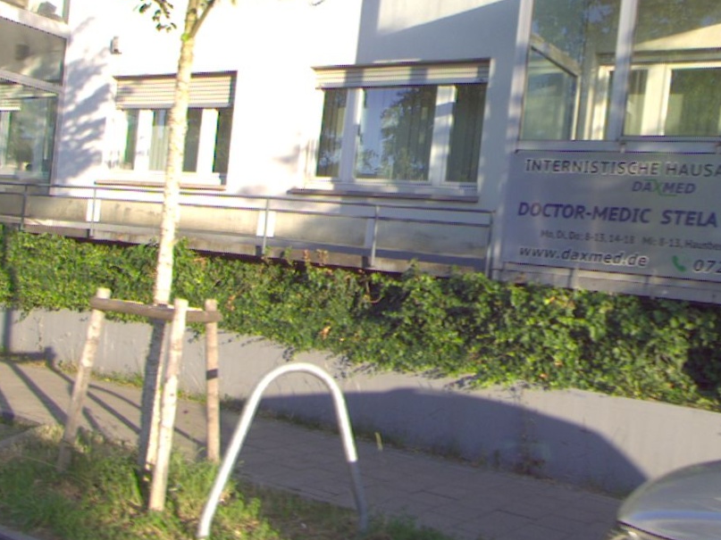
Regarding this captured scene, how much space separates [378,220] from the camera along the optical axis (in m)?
8.66

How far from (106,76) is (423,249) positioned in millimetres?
7172

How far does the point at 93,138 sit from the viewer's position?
1356 cm

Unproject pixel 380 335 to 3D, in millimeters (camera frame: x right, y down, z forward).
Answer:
(195, 587, 8223)

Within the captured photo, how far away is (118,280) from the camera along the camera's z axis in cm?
1039

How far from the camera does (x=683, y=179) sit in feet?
22.5

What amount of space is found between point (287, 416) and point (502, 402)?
7.46 ft

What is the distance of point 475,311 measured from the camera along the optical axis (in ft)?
25.4

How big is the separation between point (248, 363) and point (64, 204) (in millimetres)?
4262

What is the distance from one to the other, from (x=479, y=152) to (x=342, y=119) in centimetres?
240

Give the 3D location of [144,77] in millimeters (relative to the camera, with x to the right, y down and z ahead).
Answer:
(-3052, -2639, 13041)

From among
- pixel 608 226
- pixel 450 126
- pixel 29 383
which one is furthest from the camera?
pixel 450 126

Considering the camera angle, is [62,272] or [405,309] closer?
[405,309]

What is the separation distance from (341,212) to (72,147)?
5299 millimetres

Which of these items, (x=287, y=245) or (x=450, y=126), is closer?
(x=450, y=126)

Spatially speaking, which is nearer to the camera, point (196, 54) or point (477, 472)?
point (196, 54)

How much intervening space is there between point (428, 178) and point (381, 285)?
2.04 metres

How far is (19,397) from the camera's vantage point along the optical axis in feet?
27.4

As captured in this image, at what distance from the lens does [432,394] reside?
7468mm

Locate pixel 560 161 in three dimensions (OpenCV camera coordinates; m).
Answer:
(1.73, -0.90, 7.52)

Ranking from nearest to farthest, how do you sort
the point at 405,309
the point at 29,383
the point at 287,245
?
the point at 405,309 < the point at 29,383 < the point at 287,245

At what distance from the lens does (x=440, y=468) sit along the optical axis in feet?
22.9

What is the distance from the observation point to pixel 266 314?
911 centimetres
